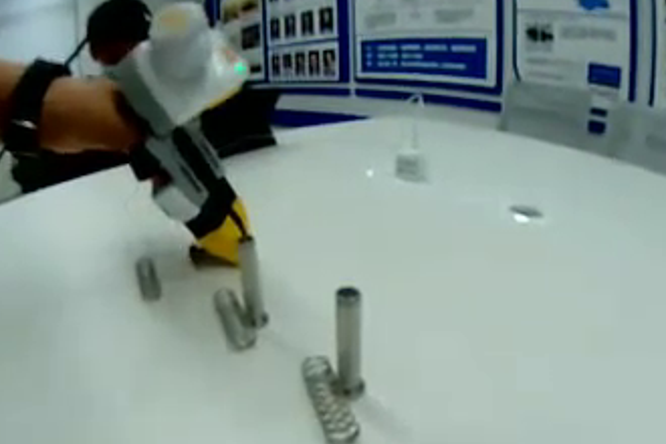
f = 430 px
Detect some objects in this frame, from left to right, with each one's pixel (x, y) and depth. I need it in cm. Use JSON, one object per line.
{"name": "black wristwatch", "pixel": [21, 128], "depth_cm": 21.8}
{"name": "metal spring", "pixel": [148, 281], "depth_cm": 30.1}
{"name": "metal cylinder pin", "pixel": [253, 305], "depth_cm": 26.0}
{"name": "metal cylinder pin", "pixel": [348, 299], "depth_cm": 18.3}
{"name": "small white bottle", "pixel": [410, 166], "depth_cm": 53.2}
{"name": "gray chair", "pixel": [560, 116], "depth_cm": 163.5}

